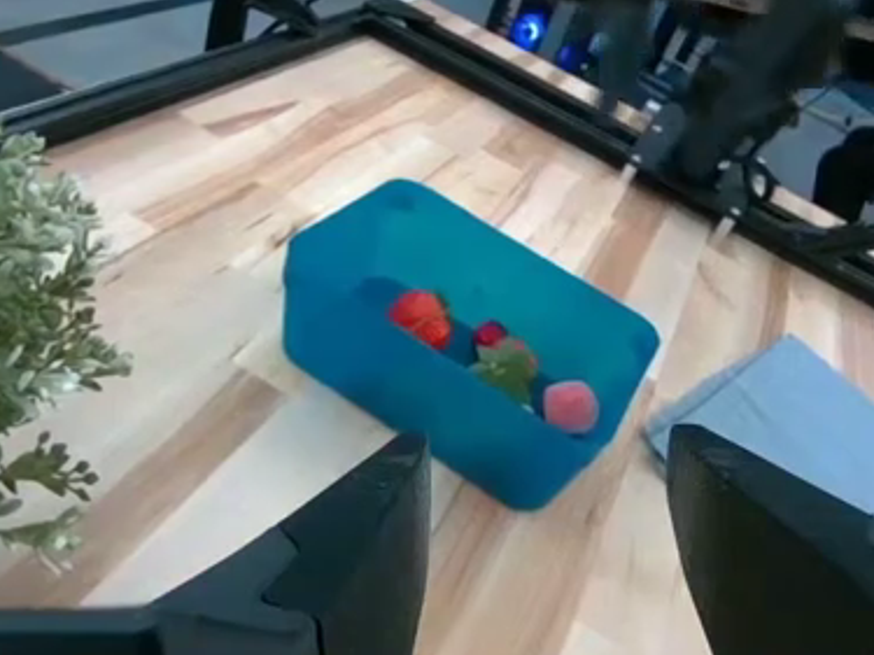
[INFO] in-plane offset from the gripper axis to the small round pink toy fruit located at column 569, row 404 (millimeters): right: 39; down: 123
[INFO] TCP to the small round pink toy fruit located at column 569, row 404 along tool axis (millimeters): 275
